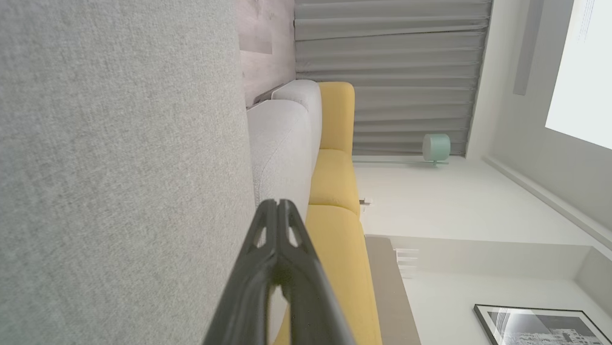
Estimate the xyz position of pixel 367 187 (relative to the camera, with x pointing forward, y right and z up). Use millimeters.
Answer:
(2889, 573, -144)

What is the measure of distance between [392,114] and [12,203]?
384.1cm

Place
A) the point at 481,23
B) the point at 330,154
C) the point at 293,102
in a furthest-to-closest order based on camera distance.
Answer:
1. the point at 481,23
2. the point at 330,154
3. the point at 293,102

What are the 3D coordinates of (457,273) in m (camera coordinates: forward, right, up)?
(2.126, 1.048, -0.703)

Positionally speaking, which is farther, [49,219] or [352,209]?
[352,209]

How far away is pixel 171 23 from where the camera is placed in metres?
0.187

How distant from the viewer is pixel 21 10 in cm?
9.2

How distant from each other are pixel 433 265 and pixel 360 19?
2636mm

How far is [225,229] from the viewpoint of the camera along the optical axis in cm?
27.8

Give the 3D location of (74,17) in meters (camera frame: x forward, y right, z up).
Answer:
(0.113, -0.095, 0.064)

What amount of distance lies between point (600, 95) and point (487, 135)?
1311mm

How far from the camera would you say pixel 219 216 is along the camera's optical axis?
262 millimetres

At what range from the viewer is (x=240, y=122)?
33.8 cm

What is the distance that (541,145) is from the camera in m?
2.873

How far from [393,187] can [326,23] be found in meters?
1.951

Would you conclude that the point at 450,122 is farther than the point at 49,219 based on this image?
Yes

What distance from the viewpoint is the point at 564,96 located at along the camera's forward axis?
2598 mm

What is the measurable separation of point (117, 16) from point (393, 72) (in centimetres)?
371.4

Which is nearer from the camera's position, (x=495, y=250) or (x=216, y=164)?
(x=216, y=164)

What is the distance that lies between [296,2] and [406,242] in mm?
2764

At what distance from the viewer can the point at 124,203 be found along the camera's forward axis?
0.142m

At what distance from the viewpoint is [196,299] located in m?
0.218

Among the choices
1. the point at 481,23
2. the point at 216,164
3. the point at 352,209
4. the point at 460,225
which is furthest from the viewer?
the point at 481,23
